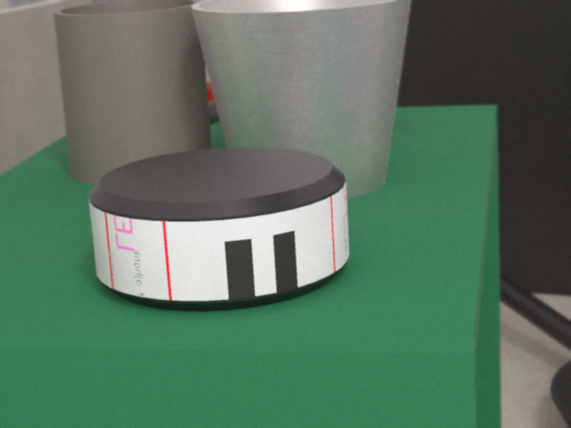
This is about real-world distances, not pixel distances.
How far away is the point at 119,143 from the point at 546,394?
61.4 centimetres

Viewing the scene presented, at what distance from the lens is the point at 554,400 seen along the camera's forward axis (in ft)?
3.078

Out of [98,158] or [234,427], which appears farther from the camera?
[98,158]

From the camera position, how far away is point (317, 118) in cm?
49.3

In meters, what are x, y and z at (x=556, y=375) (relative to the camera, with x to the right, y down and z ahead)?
(0.212, 0.127, 0.983)

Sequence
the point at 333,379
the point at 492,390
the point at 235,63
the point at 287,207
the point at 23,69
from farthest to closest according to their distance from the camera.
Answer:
1. the point at 23,69
2. the point at 492,390
3. the point at 235,63
4. the point at 287,207
5. the point at 333,379

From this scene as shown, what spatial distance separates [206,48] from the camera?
1.664ft

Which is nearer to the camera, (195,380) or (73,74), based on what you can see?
(195,380)

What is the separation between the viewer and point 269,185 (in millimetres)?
394

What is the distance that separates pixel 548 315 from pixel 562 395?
0.129 metres

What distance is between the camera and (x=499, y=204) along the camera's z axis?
4.254 ft

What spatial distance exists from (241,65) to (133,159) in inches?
3.36

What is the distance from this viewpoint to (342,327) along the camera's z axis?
368 millimetres

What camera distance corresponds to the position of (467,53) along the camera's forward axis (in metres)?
1.268

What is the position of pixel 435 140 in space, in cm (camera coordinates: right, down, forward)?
(7.3, -3.5, 60.9)

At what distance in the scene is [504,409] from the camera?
3.398 ft

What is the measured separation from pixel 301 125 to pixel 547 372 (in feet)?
2.207
